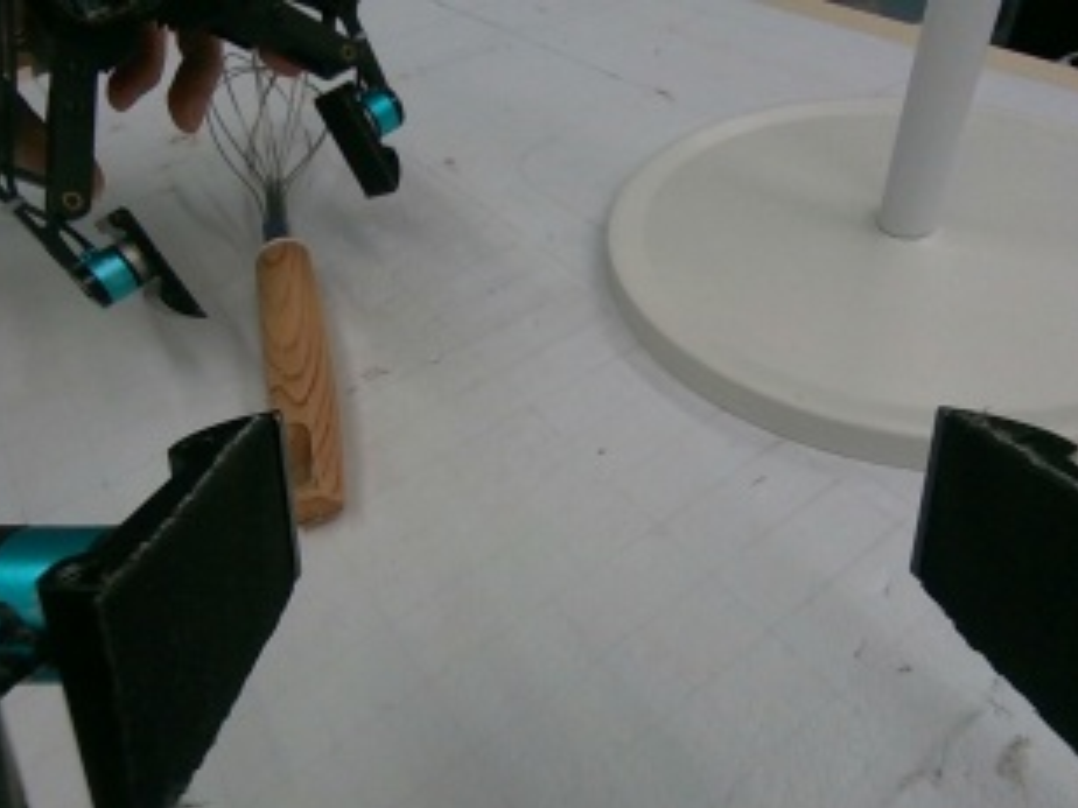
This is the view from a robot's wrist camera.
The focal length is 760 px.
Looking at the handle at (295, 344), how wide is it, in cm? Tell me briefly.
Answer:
It's about 1.9 centimeters across.
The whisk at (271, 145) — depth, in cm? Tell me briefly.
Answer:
Close to 38.7 centimeters.
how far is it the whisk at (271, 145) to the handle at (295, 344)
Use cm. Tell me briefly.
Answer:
I'd say 19.8 centimeters.
